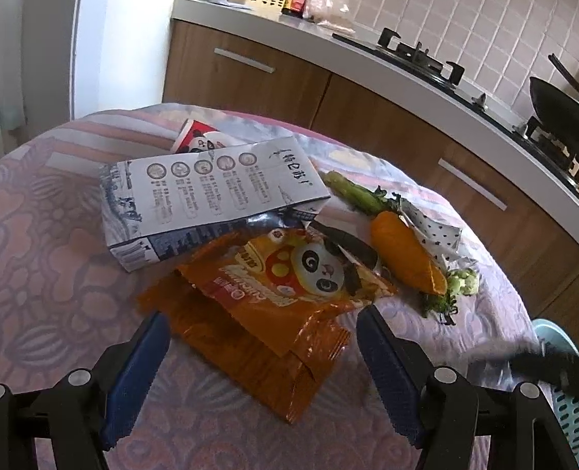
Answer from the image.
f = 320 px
Comparing the point at <365, 158> with the point at <46, 301>, the nearer to the camera is the point at <46, 301>.
In camera coordinates, the point at <220, 357> has a depth of 151 mm.
The distance between the lens and the point at <263, 24> is 480 mm.
In this photo, of the point at <46, 445> and the point at <235, 179>, the more distant one is the point at <235, 179>.
Relative to the camera, the point at <271, 343> sits at a depth of 133 mm.
